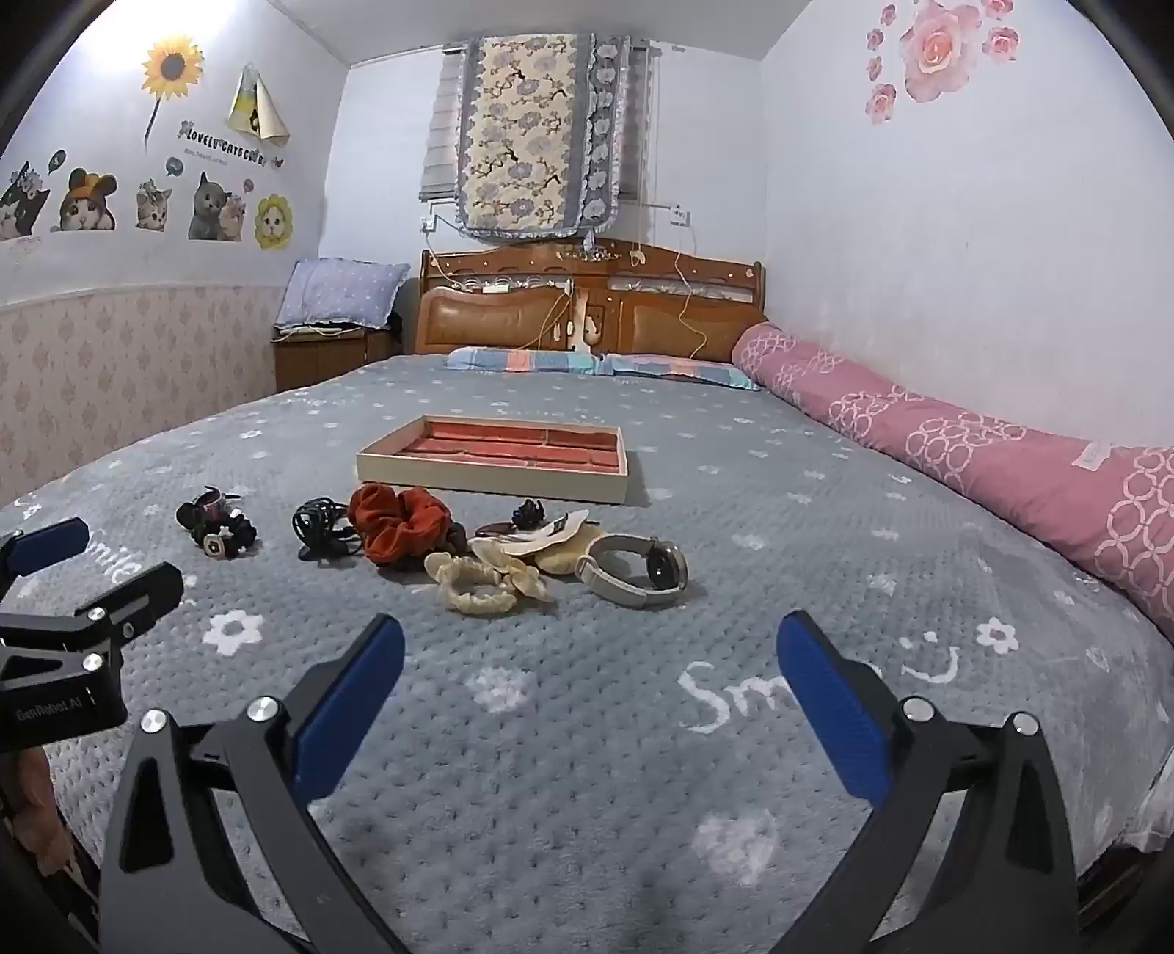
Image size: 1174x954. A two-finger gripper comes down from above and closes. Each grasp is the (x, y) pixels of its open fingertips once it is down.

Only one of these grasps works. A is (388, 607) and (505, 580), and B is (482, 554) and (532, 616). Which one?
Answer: B

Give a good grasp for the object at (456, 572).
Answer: [[428, 600], [543, 574]]

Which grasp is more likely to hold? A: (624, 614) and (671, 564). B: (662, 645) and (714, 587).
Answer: A

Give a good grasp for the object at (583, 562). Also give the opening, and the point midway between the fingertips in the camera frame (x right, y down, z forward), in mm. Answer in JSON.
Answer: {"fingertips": [[571, 575], [690, 589]], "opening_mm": 90, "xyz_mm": [32, 75, 331]}

